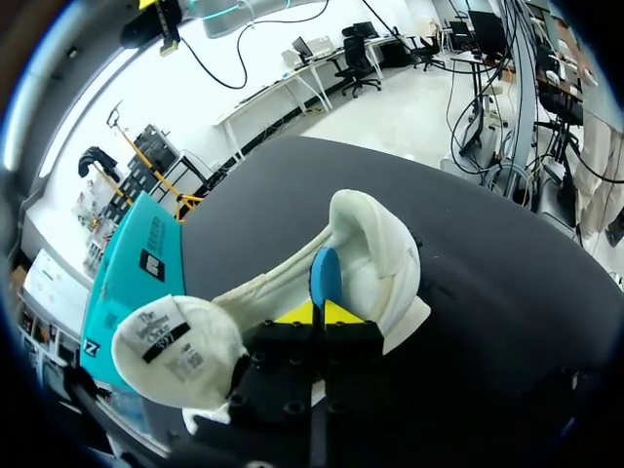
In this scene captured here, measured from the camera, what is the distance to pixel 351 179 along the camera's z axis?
29.3 centimetres

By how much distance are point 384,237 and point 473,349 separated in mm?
130

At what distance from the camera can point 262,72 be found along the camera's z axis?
7.591 feet

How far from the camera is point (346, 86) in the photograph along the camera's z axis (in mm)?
2818

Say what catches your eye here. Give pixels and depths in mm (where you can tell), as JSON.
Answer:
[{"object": "blue insole", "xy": [326, 273]}, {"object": "white shoe", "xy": [375, 244], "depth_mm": 110}]

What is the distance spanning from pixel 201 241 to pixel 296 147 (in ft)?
0.971

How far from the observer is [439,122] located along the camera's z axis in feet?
4.971

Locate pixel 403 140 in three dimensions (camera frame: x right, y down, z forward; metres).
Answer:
(0.725, -0.745, 1.553)

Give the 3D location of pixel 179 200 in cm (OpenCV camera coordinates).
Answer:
(-157.0, -30.5, 192.1)

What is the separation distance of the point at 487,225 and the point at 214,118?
307.5 cm

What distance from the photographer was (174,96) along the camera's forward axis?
1.766m

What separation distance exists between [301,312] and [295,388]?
0.148ft

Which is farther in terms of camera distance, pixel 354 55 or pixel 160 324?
pixel 354 55

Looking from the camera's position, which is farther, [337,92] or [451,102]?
[337,92]

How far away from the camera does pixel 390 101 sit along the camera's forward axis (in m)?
2.113

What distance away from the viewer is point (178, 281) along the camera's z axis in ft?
1.018

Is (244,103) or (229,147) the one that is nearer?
(244,103)

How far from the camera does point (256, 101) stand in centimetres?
249.9
